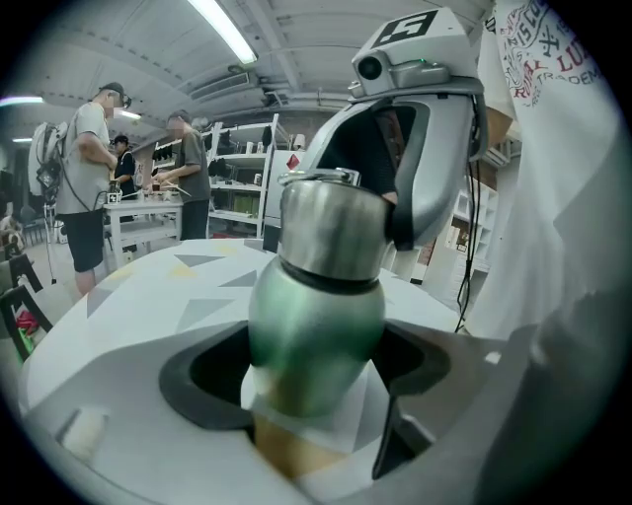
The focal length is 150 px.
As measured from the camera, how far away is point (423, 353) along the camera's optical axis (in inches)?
3.44

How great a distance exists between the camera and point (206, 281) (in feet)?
0.647

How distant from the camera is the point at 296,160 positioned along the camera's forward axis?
1627 millimetres

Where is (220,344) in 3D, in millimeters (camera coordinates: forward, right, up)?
(88, -67, -71)

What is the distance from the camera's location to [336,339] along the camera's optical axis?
0.082m

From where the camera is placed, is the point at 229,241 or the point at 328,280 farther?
the point at 229,241

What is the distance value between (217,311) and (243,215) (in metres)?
2.102

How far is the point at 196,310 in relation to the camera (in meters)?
0.139

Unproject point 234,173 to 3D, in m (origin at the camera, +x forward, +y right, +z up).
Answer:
(2.349, -1.412, 1.392)

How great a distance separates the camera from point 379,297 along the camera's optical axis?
0.095 m

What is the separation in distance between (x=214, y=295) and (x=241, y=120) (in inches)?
135.67

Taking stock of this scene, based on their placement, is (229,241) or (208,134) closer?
(229,241)

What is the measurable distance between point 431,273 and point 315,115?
3197 mm

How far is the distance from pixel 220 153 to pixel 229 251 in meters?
2.515

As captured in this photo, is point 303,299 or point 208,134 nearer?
point 303,299

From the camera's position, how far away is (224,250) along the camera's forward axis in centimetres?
33.6

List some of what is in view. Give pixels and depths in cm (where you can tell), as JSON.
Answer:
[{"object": "steel lid", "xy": [332, 233]}, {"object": "travel cup", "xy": [313, 315], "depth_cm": 8.2}]

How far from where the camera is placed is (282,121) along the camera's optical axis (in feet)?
6.859
